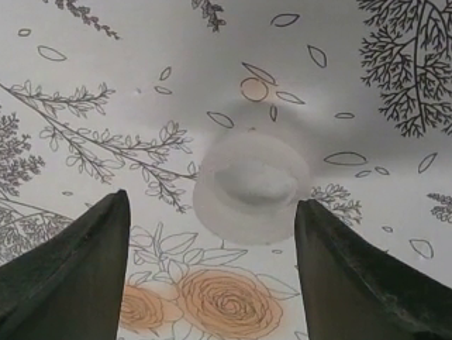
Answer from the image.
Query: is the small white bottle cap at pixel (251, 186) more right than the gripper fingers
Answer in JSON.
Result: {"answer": true}
